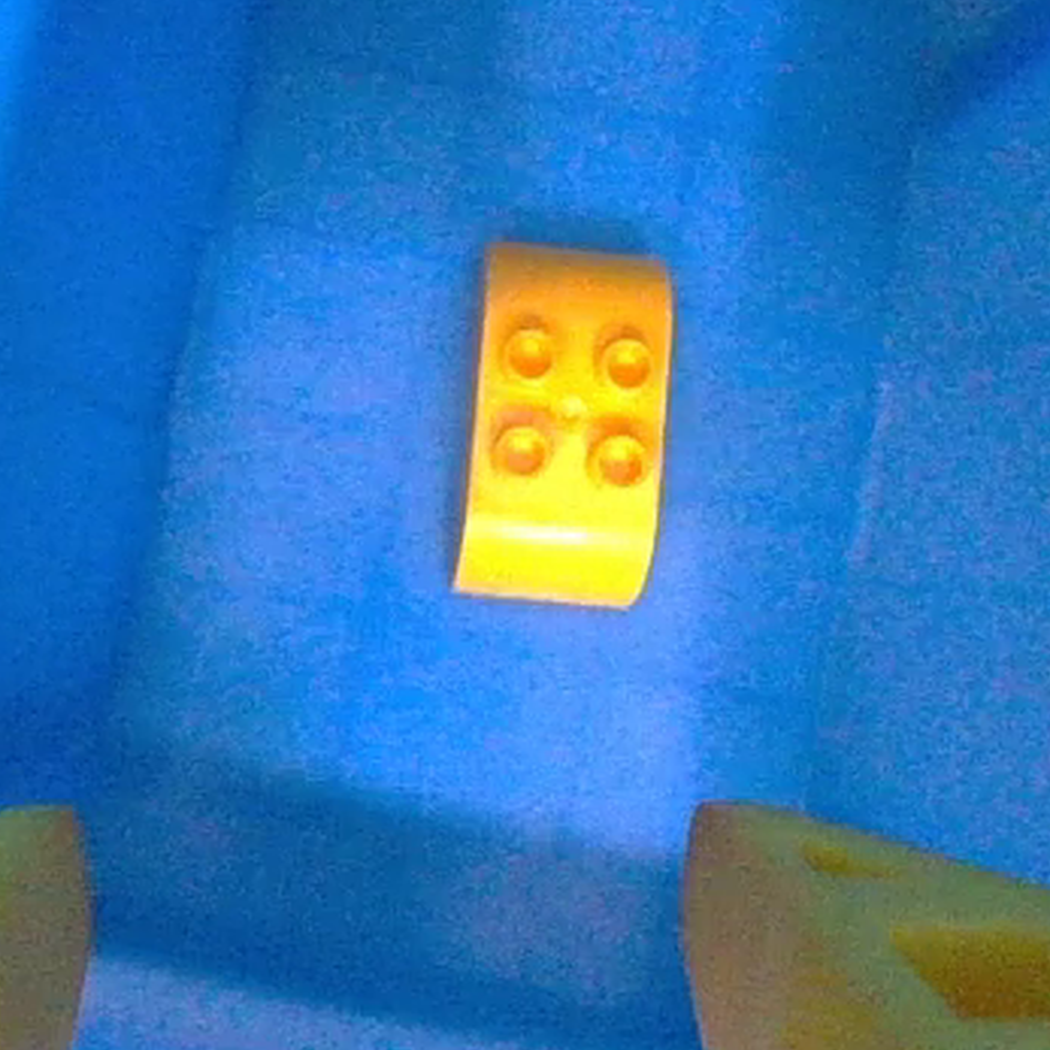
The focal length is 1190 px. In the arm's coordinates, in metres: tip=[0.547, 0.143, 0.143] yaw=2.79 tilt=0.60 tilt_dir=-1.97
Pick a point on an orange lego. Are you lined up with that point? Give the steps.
Orange lego: at (576, 352)
Going straight down, the gripper lands at: (360, 711)
Offset right in the picture ≈ 0.035 m
Offset up in the picture ≈ 0.060 m
Picture right, in the arm's axes = (cos(yaw), sin(yaw)) = (cos(2.79), sin(2.79)) = (-0.939, 0.344)
Picture up, in the arm's axes = (-sin(yaw), cos(yaw)) = (-0.344, -0.939)
Move = offset right × picture right + offset up × picture up = 0.035 × (-0.939, 0.344) + 0.060 × (-0.344, -0.939) = (-0.054, -0.044) m
Target = tip + move = (0.547, 0.143) + (-0.054, -0.044) = (0.493, 0.099) m
Length of the move = √((-0.054)² + (-0.044)²) = 0.070 m
Lined up (within 0.02 m)? 0.070 ≥ 0.02, so no
